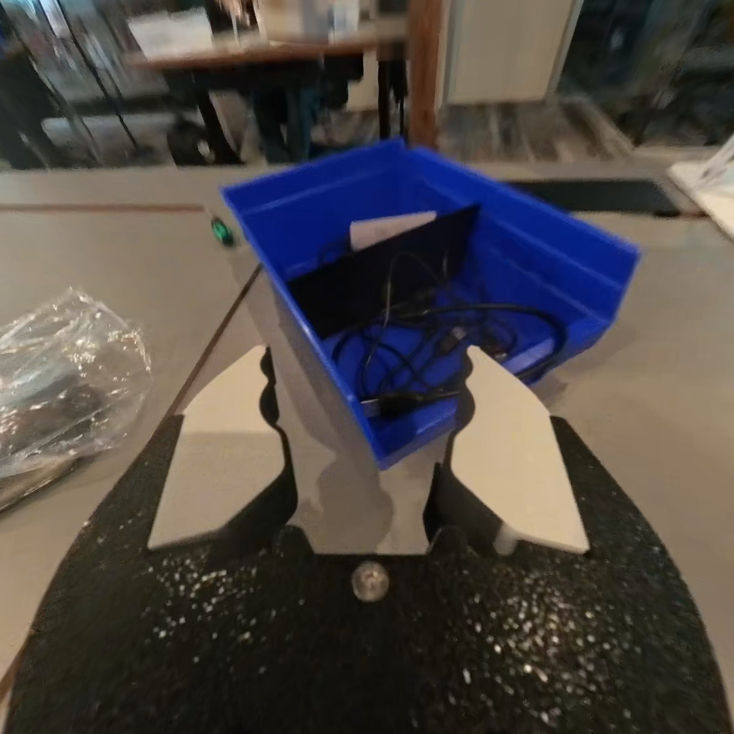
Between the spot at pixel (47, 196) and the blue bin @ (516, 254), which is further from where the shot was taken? the spot at pixel (47, 196)
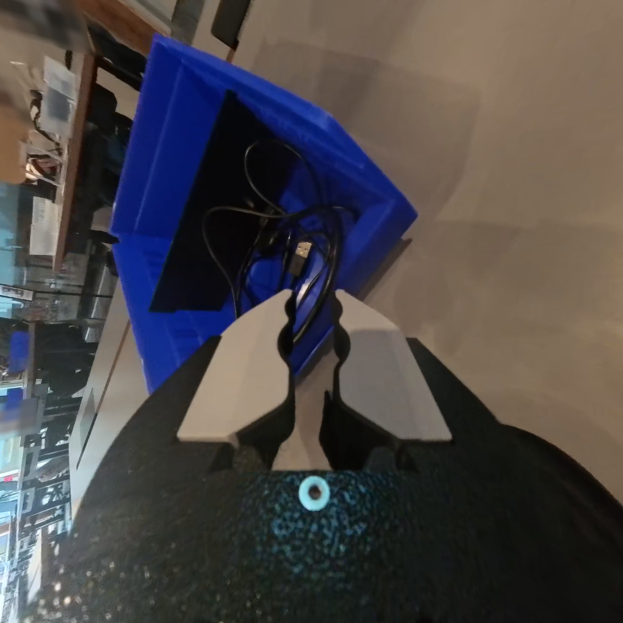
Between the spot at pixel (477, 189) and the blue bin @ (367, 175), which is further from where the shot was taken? the spot at pixel (477, 189)
